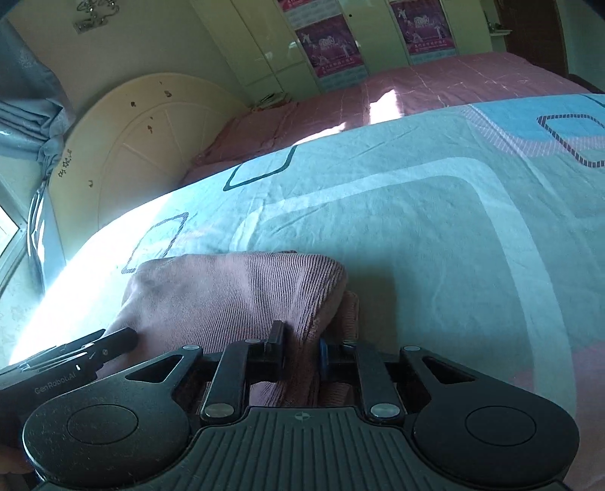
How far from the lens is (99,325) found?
0.959ft

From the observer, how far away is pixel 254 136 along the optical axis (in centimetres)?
141.1

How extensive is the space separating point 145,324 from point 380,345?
163 millimetres

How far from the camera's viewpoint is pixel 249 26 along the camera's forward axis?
159.6 cm

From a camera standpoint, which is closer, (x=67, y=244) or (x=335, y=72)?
(x=67, y=244)

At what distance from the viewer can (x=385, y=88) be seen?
1.084 m

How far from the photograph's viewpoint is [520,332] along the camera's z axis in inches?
4.44

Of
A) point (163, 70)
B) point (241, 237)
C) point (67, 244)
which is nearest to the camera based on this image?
point (241, 237)

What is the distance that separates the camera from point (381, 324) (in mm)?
157

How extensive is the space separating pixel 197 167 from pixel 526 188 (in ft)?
4.618

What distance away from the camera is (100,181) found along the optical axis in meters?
0.868

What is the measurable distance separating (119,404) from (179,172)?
4.731 ft

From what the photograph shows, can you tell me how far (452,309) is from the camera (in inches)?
5.58

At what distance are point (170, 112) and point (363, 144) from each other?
1385 millimetres

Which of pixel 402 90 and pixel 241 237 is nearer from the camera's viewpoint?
pixel 241 237

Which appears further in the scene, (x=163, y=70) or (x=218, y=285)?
(x=163, y=70)

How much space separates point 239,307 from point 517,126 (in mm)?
319

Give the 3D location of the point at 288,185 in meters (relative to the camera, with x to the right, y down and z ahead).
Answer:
(-0.016, -0.084, 0.308)

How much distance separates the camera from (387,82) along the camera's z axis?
112.2cm

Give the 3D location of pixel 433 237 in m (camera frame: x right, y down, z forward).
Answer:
(0.090, -0.016, 0.180)

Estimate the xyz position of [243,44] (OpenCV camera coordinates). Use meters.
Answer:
(-0.470, -1.727, 1.718)

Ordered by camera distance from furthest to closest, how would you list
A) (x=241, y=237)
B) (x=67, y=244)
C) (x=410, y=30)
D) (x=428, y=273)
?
(x=410, y=30) > (x=67, y=244) > (x=241, y=237) > (x=428, y=273)

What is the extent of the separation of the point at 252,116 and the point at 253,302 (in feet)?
5.962
